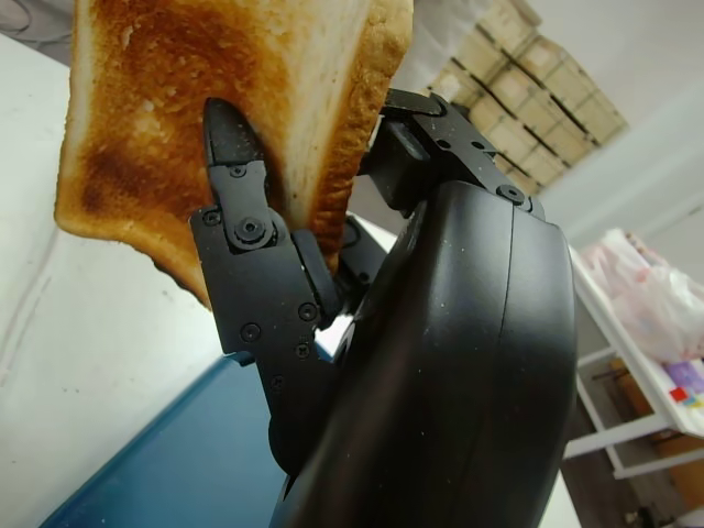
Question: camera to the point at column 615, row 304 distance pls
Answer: About 1.166 metres

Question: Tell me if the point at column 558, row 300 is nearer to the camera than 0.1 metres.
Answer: Yes

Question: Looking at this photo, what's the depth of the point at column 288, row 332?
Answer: About 0.070 metres

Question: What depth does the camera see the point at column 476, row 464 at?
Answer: About 0.050 metres

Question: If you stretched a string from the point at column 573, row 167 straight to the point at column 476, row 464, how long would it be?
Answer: About 3.947 metres

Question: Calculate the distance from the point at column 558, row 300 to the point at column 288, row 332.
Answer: About 0.054 metres

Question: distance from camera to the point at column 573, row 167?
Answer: About 3.177 metres

